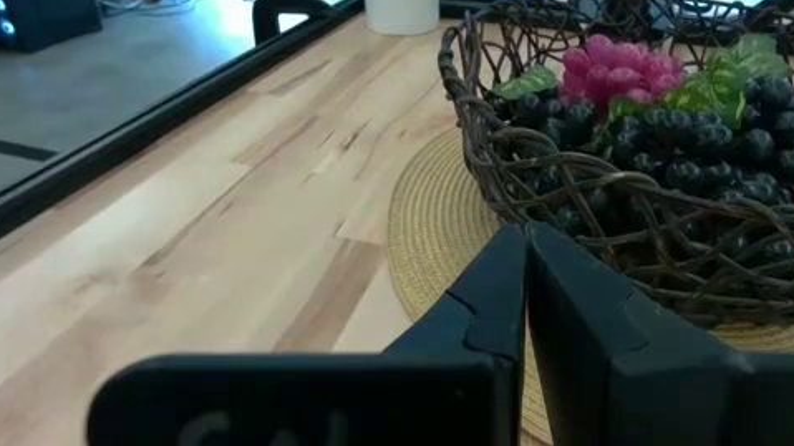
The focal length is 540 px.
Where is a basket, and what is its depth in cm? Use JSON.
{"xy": [789, 295], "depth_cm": 20.6}
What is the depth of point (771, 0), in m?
0.664
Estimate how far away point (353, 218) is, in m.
0.354
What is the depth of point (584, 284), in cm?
7.6
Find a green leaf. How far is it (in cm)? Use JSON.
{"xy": [536, 80], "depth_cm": 35.4}
